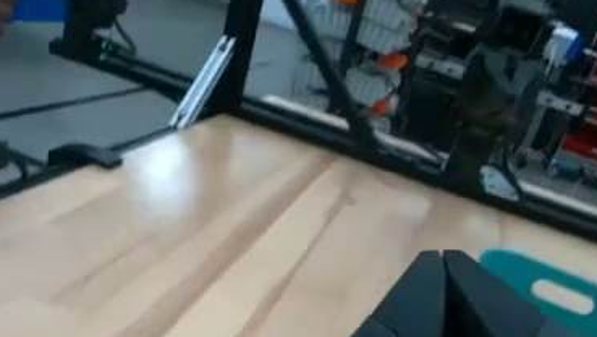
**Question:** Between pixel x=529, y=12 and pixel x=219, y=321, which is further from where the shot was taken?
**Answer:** pixel x=529, y=12

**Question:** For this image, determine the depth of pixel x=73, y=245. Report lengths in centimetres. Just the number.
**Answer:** 40.6

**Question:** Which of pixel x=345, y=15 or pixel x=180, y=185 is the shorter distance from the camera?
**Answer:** pixel x=180, y=185

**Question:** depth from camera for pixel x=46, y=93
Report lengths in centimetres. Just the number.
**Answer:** 319.6

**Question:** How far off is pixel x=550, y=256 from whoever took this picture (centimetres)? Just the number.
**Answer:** 58.2

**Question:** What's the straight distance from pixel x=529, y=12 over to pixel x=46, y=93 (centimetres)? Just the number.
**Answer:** 316.4

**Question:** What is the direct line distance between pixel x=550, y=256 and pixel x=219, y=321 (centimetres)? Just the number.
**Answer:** 41.5

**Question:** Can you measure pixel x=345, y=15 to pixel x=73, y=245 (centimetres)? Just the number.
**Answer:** 246.4

